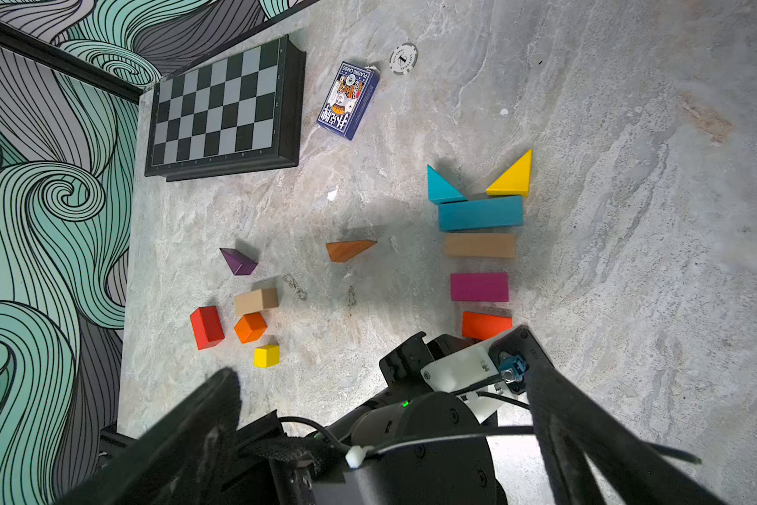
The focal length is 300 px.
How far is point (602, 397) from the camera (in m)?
0.273
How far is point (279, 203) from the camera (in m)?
0.469
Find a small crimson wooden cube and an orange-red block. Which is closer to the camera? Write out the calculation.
Small crimson wooden cube: pixel (207, 330), depth ≈ 47.9 cm
Orange-red block: pixel (482, 326), depth ≈ 31.9 cm
Depths: 31.9 < 47.9
Answer: orange-red block
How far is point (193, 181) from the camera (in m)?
0.570
